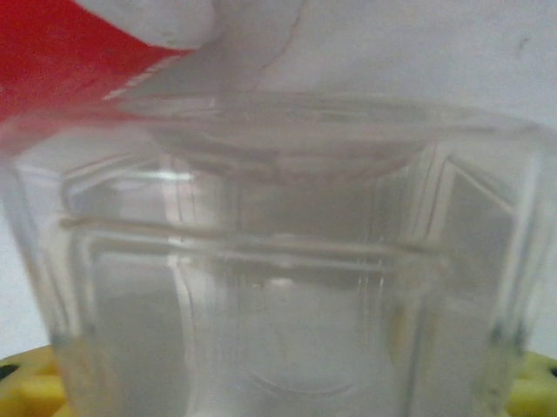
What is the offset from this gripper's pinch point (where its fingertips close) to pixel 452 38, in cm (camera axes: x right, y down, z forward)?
(3.2, -6.6, -3.0)

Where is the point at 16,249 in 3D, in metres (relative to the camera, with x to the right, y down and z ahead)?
(-0.092, 0.015, 0.119)

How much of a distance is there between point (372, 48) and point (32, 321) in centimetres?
14.6

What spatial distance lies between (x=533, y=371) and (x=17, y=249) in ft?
0.493

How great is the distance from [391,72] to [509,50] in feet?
0.068

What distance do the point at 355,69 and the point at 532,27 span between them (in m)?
0.031

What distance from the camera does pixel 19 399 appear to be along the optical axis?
0.058m

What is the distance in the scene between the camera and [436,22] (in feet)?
0.209

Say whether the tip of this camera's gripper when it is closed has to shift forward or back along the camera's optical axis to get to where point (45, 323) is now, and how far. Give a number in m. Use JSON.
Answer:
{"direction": "forward", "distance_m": 0.033}

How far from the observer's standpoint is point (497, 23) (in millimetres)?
61

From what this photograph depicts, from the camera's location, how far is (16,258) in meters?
0.120

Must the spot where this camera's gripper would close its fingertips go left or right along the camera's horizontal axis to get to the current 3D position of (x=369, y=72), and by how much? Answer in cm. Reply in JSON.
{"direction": "right", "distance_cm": 1.8}

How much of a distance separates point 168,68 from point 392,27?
5.1 centimetres

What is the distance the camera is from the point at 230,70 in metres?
0.077

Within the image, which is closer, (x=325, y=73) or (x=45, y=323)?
(x=325, y=73)

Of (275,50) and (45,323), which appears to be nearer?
(275,50)

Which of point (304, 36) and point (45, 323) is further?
point (45, 323)

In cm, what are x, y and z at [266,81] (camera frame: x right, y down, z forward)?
(-0.2, -2.8, 7.6)

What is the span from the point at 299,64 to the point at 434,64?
27 mm

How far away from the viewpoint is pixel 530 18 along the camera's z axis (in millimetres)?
60

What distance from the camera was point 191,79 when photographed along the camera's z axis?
0.081m

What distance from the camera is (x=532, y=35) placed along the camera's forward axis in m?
0.061

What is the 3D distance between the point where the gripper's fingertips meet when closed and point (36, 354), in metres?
0.056

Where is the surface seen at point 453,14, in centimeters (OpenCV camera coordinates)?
(3.3, -3.6, 6.3)

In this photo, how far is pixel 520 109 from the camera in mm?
65
